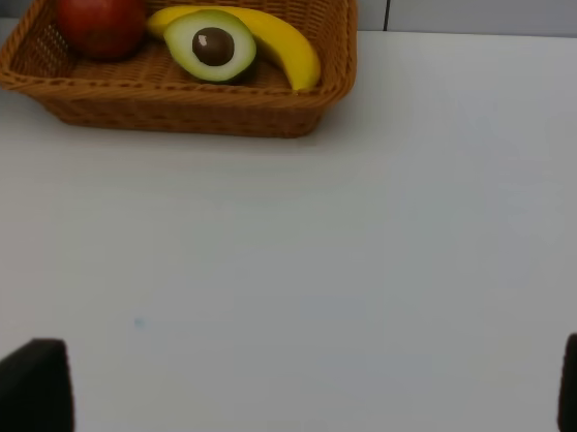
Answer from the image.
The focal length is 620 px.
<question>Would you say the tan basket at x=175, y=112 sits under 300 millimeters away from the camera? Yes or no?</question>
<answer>No.</answer>
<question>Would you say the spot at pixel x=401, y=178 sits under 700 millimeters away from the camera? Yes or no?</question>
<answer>Yes.</answer>
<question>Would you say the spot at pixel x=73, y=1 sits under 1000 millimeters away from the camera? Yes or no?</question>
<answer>Yes.</answer>
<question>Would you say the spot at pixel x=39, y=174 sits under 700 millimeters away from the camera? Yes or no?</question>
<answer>Yes.</answer>
